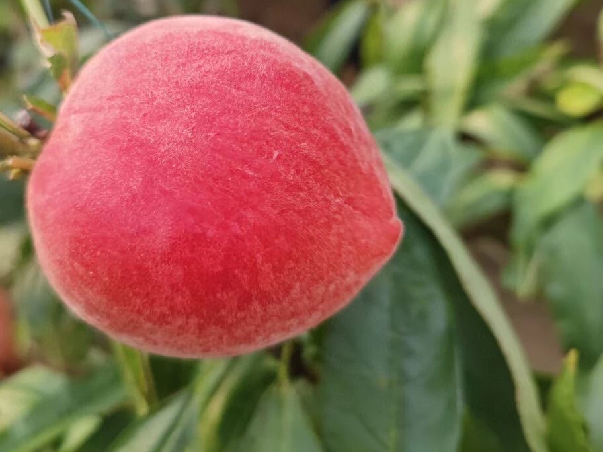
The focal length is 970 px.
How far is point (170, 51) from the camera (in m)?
0.200
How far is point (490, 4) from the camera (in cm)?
33.6
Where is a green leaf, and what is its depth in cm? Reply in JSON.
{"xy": [53, 417], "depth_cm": 28.4}
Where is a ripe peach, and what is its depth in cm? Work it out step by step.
Position in the image: (207, 190)
Edge pixels: (30, 176), (393, 204)
Size in the image = √((393 - 30)² + (204 - 176)²) = 364 px
True size ≈ 7.2 cm
Depth = focal length · true size / size in the image = 970 · 7.2 / 364 = 19.2 cm
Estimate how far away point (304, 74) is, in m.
0.202
